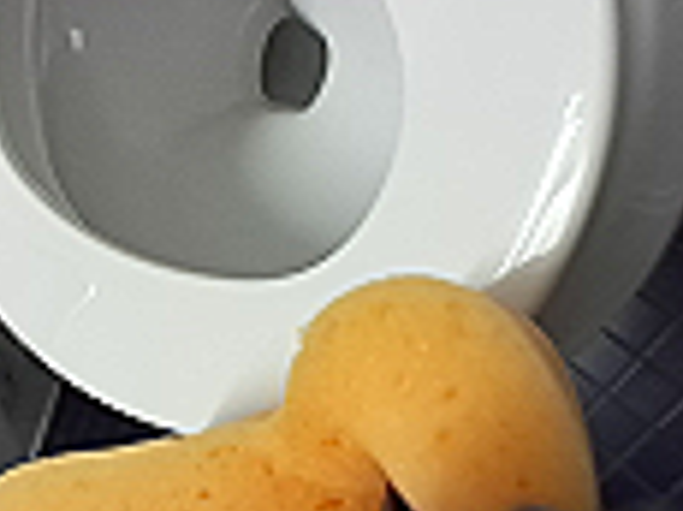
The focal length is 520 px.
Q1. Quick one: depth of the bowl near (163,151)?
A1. About 45.2 cm.

